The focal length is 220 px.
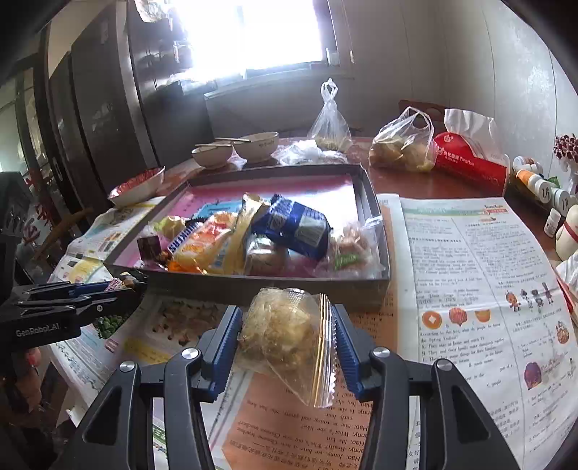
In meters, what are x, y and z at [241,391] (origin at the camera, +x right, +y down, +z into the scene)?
(-0.031, 0.095, 0.130)

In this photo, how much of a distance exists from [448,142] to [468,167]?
0.07m

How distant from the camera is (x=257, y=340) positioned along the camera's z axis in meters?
0.10

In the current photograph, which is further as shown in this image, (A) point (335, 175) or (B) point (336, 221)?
(A) point (335, 175)

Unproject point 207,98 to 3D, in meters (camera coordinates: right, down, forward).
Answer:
(-0.516, -1.000, 1.119)

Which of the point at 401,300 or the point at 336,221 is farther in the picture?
the point at 336,221

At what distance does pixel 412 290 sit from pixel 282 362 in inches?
5.45

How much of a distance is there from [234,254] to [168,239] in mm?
114

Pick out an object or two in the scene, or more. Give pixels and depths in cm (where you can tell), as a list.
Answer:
- newspaper (469, 271): 17.2 cm
- clear-wrapped pastry (282, 332)

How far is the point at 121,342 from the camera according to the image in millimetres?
163

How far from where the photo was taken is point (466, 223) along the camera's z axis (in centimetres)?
22.5

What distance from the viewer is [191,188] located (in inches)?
14.50

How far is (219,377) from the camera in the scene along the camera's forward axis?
73 mm

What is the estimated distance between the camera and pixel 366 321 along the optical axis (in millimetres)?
159

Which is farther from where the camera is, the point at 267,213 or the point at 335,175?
the point at 335,175

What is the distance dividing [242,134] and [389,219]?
1.32m

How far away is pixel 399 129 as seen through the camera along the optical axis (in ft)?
1.16

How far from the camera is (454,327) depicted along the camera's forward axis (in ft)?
0.44
